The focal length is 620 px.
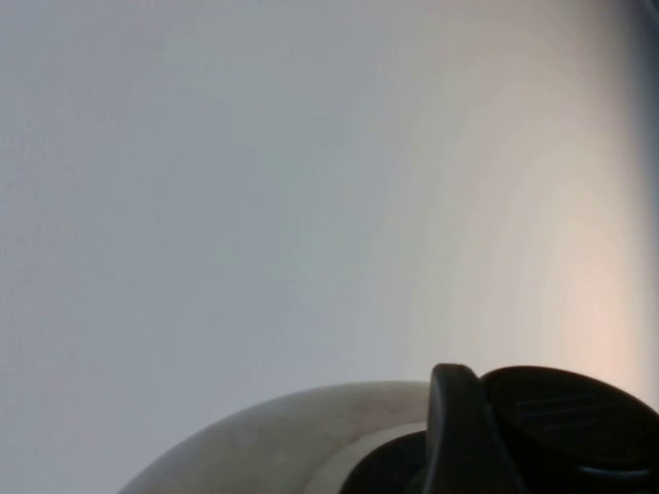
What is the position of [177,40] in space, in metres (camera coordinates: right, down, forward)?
(-0.080, -0.117, 0.340)

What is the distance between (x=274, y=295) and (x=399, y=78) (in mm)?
161

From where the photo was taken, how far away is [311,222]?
390 millimetres

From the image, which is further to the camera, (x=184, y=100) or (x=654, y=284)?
(x=654, y=284)

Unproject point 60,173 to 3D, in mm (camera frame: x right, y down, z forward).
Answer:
(-137, -43, 325)

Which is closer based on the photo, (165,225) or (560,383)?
(560,383)

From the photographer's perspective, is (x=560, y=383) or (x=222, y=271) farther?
(x=222, y=271)

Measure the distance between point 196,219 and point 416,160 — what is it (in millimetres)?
154

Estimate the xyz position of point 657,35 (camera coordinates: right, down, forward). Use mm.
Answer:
(261, -174, 493)

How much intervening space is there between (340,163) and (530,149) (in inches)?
6.08

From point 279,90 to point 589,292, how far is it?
0.300m

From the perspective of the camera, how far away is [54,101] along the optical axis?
0.318m

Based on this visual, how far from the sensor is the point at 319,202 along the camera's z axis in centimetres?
39.0

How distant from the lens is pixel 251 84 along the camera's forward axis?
361 mm

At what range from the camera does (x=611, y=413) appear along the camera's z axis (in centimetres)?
11.2

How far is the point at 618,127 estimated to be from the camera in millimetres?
487

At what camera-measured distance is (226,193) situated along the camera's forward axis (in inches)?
14.33

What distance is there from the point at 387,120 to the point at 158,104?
0.146m

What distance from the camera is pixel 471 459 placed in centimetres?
7.9

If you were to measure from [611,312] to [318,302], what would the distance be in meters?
0.264

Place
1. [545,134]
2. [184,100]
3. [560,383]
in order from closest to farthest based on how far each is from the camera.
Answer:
[560,383], [184,100], [545,134]

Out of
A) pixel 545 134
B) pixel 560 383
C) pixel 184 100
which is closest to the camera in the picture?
pixel 560 383

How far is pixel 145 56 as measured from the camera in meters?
0.334
